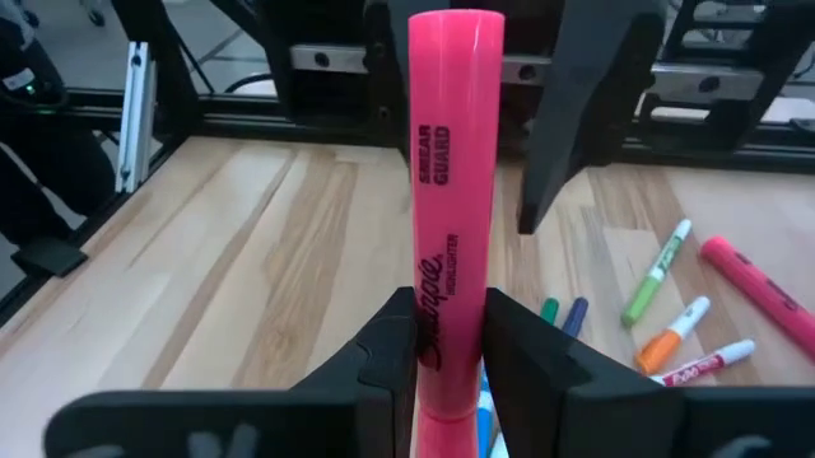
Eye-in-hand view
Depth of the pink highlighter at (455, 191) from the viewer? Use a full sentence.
Looking through the camera, the pink highlighter at (455, 191) is about 8.1 cm away.
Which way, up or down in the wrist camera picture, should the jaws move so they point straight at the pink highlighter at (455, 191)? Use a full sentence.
To line up on the pink highlighter at (455, 191), the camera view shows the gripper should go up.
